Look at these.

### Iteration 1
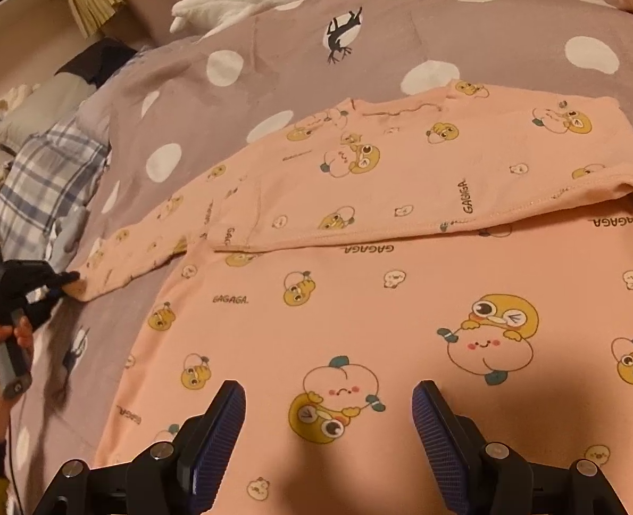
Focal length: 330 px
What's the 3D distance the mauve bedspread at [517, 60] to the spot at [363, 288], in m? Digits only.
0.310

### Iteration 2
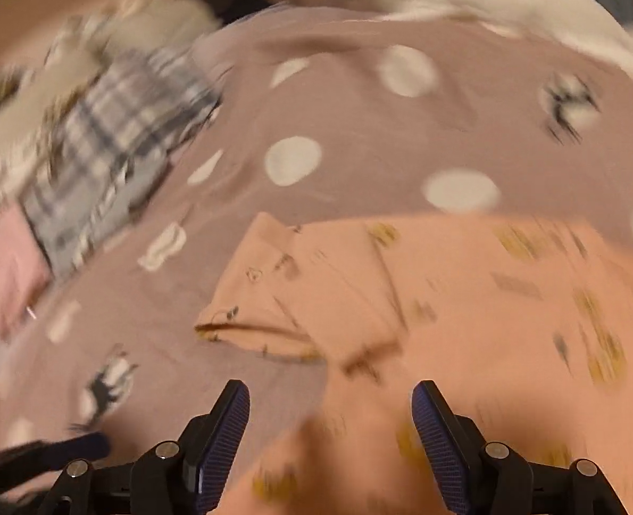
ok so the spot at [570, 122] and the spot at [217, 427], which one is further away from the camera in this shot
spot at [570, 122]
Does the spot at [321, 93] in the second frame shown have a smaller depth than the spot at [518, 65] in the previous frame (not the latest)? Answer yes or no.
no
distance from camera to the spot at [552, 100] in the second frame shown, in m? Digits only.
0.287

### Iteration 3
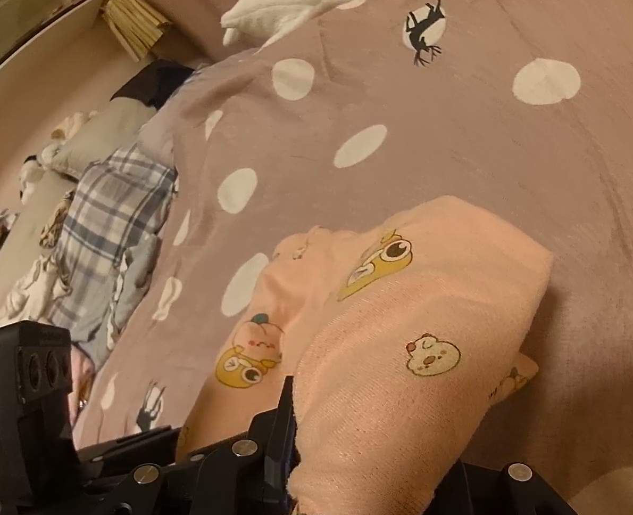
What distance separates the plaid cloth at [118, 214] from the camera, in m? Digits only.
0.751
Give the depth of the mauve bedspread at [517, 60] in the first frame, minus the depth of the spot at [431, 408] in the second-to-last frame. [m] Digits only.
0.166
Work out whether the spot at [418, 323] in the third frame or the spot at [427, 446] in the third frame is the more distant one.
spot at [418, 323] in the third frame
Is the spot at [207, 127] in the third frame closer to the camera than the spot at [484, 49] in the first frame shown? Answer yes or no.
no
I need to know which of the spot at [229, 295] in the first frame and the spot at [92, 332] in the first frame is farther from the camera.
spot at [92, 332] in the first frame
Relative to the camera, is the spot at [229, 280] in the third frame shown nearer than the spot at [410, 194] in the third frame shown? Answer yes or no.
no
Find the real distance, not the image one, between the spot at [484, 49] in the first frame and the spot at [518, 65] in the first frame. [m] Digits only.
0.048
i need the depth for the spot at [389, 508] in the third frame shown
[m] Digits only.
0.052
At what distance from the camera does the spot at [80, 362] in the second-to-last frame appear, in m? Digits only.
0.289
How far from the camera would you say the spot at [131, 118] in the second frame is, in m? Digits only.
0.594
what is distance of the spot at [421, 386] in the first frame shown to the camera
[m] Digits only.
0.106
